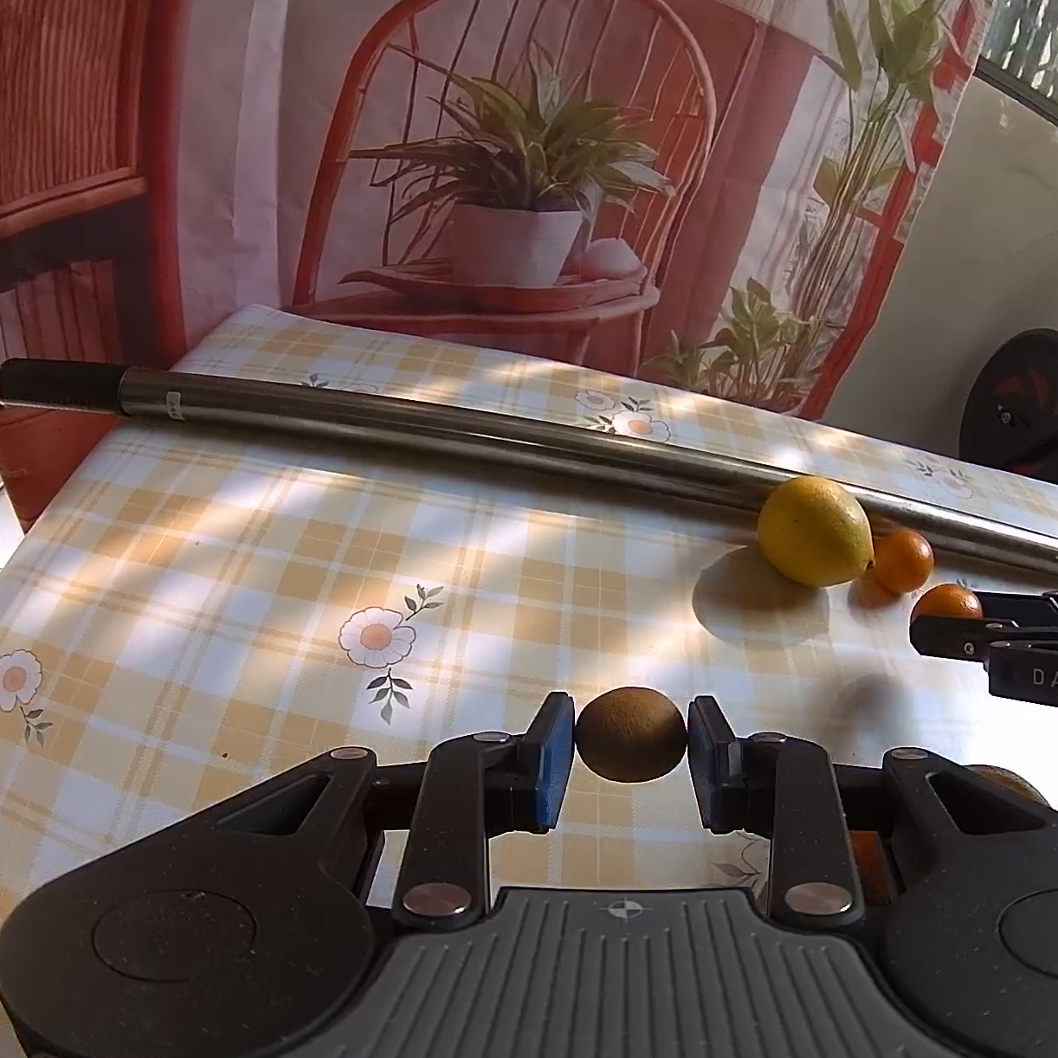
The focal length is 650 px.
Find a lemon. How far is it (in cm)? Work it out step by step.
Pixel: (814, 530)
Endpoints: (800, 477), (827, 586)
Apparent span = √((827 - 800)² + (586 - 477)²) = 112 px
Physical span ≈ 5.7 cm
Depth = focal length · physical span / apparent span = 650 · 5.7 / 112 = 33.1 cm
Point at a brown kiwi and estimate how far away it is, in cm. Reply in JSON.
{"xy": [631, 733], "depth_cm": 13.5}
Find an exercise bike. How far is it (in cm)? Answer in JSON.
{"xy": [1054, 409], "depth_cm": 111.1}
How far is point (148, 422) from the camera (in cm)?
30.3
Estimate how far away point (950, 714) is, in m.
0.30
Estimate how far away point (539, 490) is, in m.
0.34
